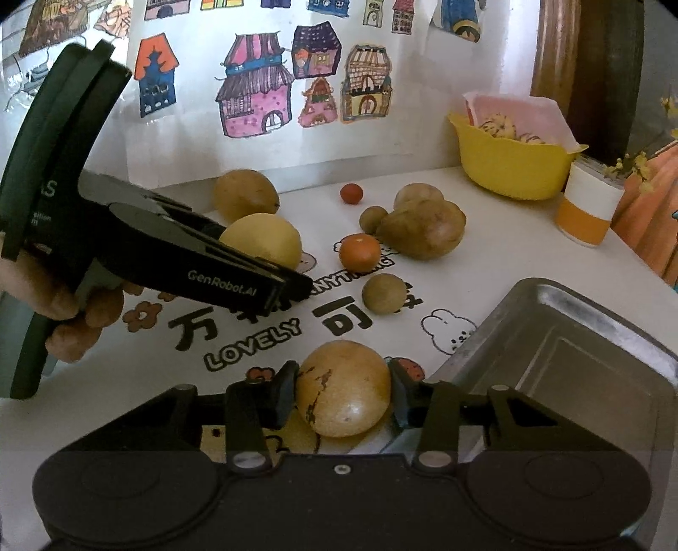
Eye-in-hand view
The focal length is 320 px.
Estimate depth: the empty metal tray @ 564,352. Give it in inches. 7.3in
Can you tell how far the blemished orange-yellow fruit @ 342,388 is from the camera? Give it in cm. 11.6cm
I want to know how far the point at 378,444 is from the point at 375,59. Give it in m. 0.390m
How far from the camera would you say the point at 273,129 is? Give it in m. 0.291m
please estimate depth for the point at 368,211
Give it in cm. 28.7cm
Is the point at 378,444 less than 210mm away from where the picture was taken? yes
